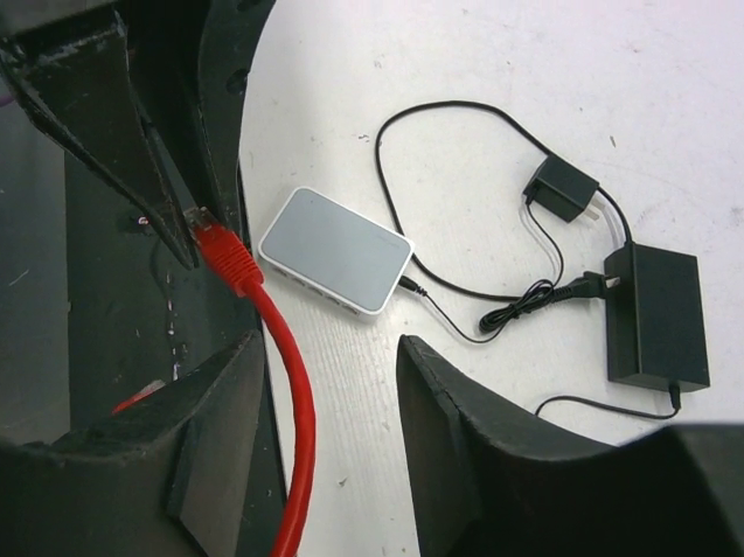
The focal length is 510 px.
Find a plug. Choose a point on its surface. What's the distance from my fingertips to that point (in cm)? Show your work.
Where the fingertips would meet: pixel (328, 341), depth: about 14.9 cm
Plug: pixel (560, 187), depth: about 42.0 cm
Forward = object depth - fingertip depth = 42.0 - 14.9 = 27.1 cm
Right of the fingertips: about 18.7 cm
Down from the fingertips: about -9.5 cm
Total distance = sqrt(forward^2 + right^2 + down^2) = sqrt(27.1^2 + 18.7^2 + (-9.5)^2) = 34.3 cm
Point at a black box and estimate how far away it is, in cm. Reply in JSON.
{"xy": [656, 339], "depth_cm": 36.8}
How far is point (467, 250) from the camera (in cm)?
41.5
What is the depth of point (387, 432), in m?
0.358
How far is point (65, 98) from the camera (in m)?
0.108
